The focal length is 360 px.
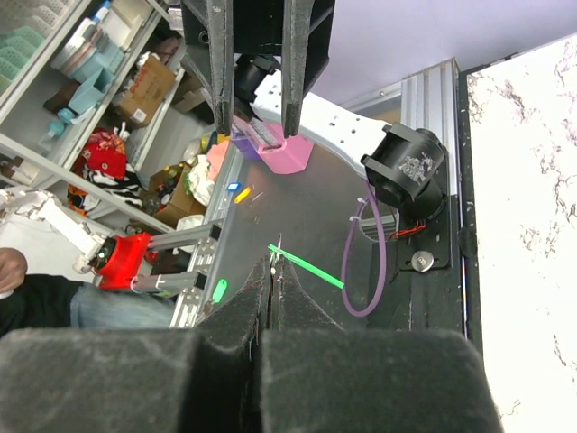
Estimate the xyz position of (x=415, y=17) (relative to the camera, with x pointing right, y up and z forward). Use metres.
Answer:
(0.202, 0.326, 0.569)

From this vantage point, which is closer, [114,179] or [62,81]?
[114,179]

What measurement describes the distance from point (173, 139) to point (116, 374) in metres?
2.78

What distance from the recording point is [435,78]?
2.042 ft

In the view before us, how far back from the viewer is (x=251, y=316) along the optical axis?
8.6 centimetres

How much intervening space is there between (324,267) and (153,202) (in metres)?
1.74

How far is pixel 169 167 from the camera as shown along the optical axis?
2.15m

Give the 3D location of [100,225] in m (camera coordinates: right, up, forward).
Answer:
(-1.129, -0.039, 2.085)

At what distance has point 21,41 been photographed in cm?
169.1

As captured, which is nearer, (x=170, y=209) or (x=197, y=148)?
(x=170, y=209)

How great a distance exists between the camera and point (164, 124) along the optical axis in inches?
101.25

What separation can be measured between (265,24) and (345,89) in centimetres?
60.9

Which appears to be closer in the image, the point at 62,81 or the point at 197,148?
the point at 62,81

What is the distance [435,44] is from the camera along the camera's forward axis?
1.982 feet

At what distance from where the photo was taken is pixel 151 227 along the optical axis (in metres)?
2.05

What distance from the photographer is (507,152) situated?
1.570 feet

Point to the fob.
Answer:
[306, 267]

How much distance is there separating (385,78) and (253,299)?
68.9cm
